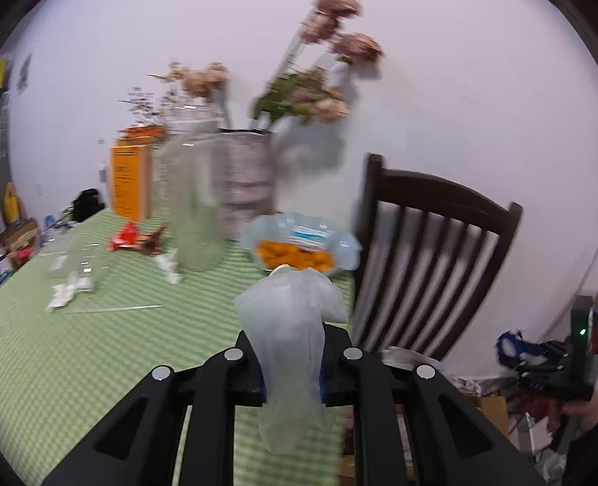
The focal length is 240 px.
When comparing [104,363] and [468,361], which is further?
[468,361]

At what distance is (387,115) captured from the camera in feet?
1.50

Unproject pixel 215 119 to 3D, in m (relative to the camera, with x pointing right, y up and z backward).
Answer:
(-0.128, 0.193, -0.317)

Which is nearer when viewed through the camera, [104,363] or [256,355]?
[256,355]

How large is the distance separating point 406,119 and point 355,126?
0.399 feet

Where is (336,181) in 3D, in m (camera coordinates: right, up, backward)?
(0.091, 0.149, -0.561)

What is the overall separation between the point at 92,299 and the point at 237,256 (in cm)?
30.7

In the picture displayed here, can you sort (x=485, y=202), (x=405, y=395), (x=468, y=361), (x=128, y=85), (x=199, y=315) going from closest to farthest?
(x=405, y=395), (x=199, y=315), (x=485, y=202), (x=128, y=85), (x=468, y=361)

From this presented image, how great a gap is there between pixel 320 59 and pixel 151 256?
0.57m

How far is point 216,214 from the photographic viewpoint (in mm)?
400

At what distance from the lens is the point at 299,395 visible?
0.08 meters

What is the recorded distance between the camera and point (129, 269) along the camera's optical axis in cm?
38.0

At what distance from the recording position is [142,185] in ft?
1.71

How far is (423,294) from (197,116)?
578 mm

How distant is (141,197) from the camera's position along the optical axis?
0.53m

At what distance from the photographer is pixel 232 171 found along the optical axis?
43.2 centimetres

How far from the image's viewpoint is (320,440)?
0.617 ft

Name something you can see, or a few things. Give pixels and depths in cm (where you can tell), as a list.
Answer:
- crumpled translucent plastic bag (289,339): 8.1 cm
- red wrapper (135,237): 44.0 cm
- green-checked counter (63,359)
